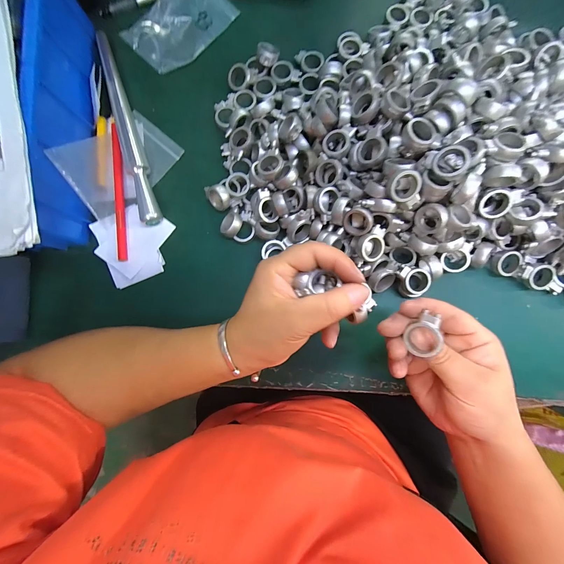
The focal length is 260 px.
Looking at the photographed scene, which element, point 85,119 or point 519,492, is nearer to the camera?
point 519,492

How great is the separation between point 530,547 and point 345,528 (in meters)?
0.150

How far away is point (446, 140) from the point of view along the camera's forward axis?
0.219 m

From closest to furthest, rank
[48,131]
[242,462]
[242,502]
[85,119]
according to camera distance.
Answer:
[242,502] < [242,462] < [48,131] < [85,119]

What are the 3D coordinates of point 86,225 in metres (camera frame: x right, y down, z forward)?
(-0.210, -0.061, 0.283)

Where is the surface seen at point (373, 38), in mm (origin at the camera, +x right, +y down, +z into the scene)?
(102, -272, 295)

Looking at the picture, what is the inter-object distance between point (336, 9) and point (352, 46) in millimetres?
78

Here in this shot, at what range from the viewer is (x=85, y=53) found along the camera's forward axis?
29.1 centimetres

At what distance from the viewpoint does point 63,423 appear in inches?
6.67

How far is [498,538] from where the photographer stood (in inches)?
8.45

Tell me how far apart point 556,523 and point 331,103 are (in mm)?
389

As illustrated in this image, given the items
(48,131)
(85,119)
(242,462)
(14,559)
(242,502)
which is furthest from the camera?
(85,119)

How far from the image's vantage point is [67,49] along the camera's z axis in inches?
10.35

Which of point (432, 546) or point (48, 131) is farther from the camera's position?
point (48, 131)

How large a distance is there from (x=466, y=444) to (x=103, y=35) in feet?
1.821

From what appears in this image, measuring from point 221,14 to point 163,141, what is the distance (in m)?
0.166

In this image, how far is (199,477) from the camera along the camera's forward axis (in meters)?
0.167

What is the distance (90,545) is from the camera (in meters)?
0.126

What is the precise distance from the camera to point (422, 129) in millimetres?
226

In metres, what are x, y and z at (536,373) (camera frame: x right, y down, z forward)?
(0.258, 0.093, 0.267)

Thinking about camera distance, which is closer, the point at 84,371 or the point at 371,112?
the point at 84,371

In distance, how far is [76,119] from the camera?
275 mm

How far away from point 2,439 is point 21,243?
13.4 cm
